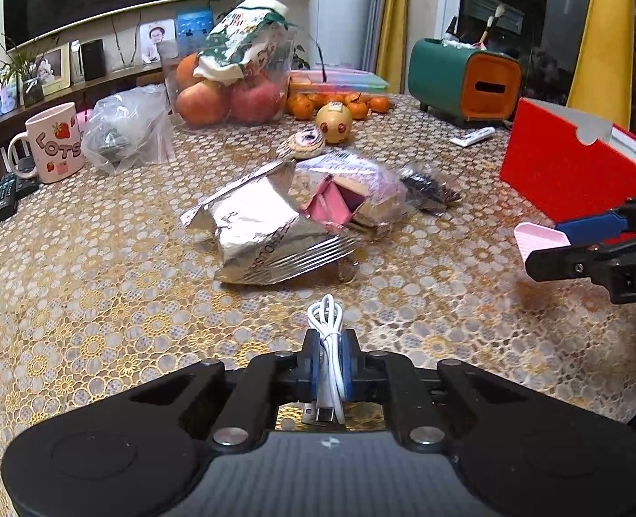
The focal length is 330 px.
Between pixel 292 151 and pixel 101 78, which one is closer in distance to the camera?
pixel 292 151

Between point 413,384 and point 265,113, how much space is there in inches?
17.95

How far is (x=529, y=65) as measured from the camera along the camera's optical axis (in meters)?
1.728

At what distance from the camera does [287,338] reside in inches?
7.41

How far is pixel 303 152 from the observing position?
34.6 centimetres

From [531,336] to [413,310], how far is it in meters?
0.085

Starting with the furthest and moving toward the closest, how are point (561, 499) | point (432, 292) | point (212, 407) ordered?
point (432, 292), point (212, 407), point (561, 499)

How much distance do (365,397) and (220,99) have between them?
46.1 centimetres

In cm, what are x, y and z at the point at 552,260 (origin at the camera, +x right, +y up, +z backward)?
(12.4, -0.1, -14.7)

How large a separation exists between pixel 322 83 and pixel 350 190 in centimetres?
39.8

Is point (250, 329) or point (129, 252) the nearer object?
point (250, 329)

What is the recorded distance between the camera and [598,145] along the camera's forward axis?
0.711 feet

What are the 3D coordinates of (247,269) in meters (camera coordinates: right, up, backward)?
(-0.043, -0.007, -0.201)

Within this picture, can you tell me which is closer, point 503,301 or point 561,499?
point 561,499

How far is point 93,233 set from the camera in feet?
0.858

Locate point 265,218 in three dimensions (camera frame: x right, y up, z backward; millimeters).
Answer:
(-32, 24, -200)

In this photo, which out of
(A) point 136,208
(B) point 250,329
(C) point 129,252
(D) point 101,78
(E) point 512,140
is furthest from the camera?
(D) point 101,78

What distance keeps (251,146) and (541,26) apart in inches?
97.01

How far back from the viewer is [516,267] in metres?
0.238

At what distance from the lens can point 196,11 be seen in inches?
52.52

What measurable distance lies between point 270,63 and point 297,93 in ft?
0.240

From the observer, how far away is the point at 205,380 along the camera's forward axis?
0.083m

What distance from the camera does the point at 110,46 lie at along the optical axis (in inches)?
49.01
